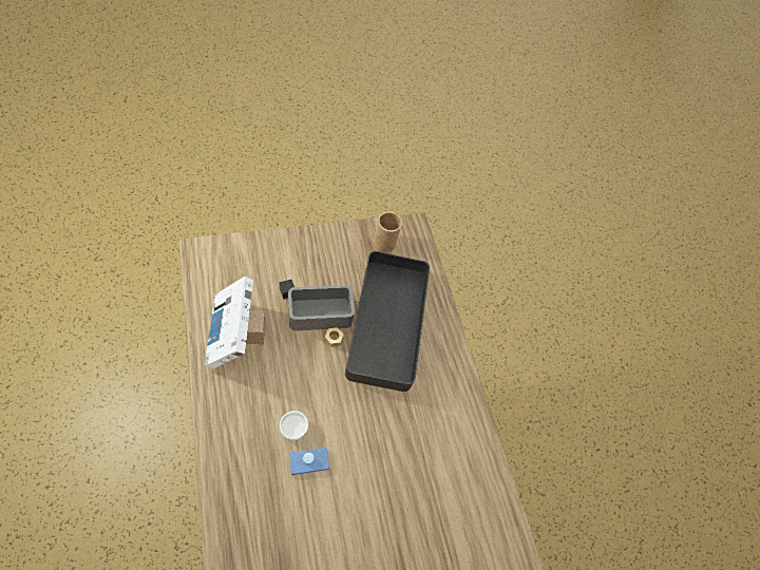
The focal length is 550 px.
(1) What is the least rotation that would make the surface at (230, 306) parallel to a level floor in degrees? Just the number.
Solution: 51
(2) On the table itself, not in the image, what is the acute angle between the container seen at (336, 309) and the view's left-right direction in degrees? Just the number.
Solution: 7
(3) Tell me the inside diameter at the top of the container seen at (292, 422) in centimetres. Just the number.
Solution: 4.7
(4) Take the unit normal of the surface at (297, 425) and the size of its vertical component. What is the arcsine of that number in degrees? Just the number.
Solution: 90
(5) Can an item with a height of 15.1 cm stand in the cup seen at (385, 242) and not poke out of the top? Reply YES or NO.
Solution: NO.
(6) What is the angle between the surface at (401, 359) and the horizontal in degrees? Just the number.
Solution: 0
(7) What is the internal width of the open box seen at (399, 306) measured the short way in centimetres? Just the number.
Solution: 12.6
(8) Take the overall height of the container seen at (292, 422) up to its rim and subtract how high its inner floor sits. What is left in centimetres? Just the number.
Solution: 1.6
